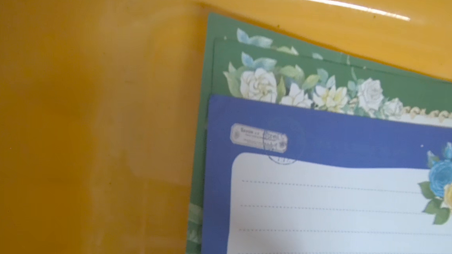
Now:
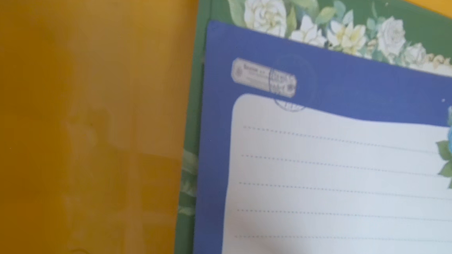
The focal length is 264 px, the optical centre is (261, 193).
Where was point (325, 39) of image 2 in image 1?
[311, 101]
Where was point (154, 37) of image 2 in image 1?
[164, 110]
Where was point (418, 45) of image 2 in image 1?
[395, 100]
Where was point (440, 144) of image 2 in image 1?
[422, 185]
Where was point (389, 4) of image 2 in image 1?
[367, 67]
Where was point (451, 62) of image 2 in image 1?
[427, 112]
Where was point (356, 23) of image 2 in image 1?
[338, 86]
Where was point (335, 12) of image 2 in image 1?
[319, 78]
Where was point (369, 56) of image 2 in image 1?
[351, 112]
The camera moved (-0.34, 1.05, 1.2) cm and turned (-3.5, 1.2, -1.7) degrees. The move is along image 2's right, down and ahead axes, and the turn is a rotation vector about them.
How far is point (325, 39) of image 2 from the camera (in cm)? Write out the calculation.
In image 1: (311, 101)
Lens distortion: small, but non-square pixels can throw off triangulation
Depth ≈ 9.5 cm
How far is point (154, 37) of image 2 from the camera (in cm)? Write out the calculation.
In image 1: (164, 110)
Lens distortion: small, but non-square pixels can throw off triangulation
Depth ≈ 8.5 cm
